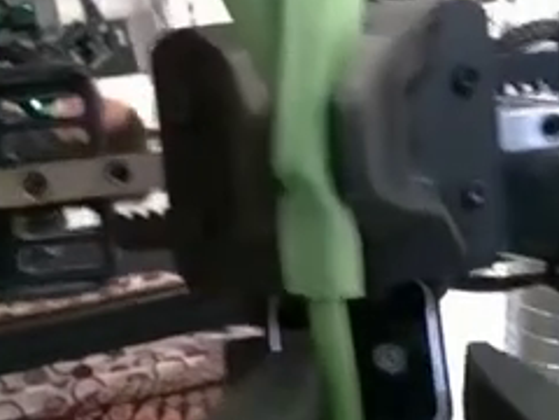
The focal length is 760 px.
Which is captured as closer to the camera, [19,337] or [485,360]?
[485,360]

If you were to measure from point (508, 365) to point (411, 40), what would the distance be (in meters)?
0.070

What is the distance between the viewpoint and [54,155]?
0.630 ft

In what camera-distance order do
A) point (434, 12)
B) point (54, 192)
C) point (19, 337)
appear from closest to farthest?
point (434, 12)
point (54, 192)
point (19, 337)

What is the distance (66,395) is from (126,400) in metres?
0.247

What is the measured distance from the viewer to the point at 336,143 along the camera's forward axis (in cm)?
10.9

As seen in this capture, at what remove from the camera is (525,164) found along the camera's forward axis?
0.180 m

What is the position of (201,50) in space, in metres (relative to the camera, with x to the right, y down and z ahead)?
(-0.015, -0.032, 0.153)

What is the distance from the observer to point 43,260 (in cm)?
19.5

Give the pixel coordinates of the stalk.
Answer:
(343, 411)

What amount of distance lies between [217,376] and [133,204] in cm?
286.1

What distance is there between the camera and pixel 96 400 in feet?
9.495

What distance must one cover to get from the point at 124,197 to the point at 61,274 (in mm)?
28

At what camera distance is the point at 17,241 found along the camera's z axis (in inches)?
7.65

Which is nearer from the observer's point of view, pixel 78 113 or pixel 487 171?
pixel 487 171

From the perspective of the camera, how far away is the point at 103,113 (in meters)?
0.195

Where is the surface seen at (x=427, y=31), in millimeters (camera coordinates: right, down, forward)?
(30, -35, 151)

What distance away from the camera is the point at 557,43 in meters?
0.179
